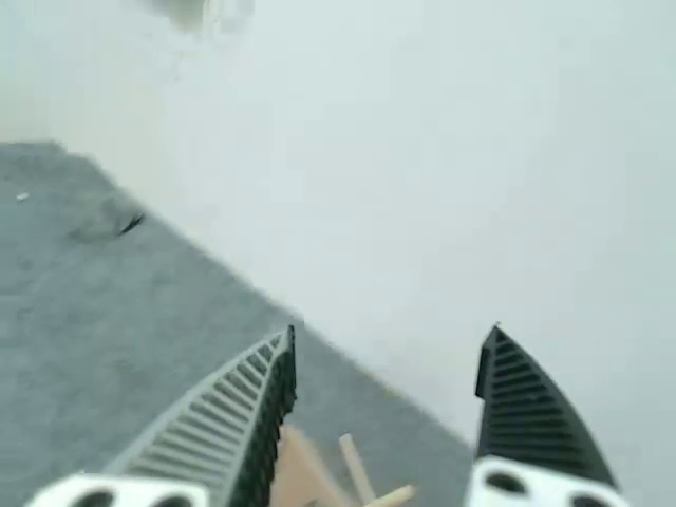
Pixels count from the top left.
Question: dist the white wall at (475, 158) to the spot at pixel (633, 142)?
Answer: 14.1 centimetres

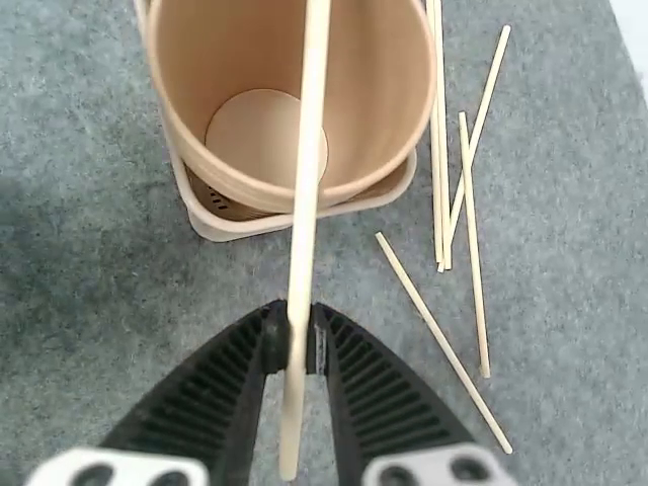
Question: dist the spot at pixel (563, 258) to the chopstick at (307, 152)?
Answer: 32.5 centimetres

